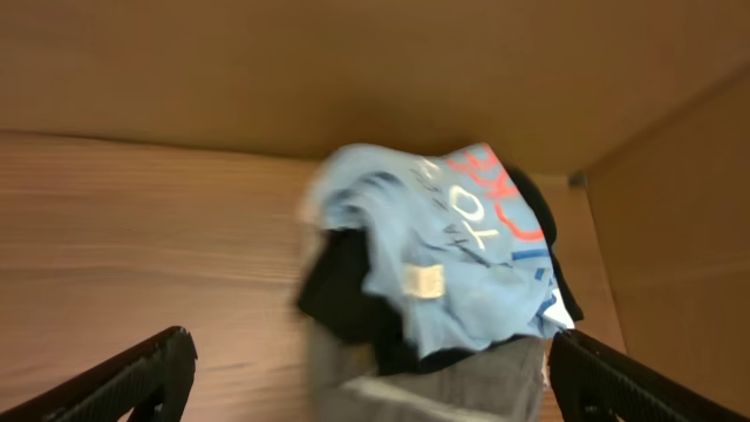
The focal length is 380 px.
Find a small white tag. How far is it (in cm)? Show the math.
Location: (425, 283)
Opposite edges: (406, 281), (443, 281)
Size in the image = 443 − 406 = 37 px
True size ≈ 3.0 cm
Depth = focal length × true size / size in the image = 380 × 3.0 / 37 = 30.8 cm
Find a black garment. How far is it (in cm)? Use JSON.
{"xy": [358, 315], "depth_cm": 33.7}
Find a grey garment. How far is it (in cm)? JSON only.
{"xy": [488, 388], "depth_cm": 37.3}
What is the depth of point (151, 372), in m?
0.077
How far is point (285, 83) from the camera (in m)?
0.386
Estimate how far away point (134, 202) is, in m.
0.442
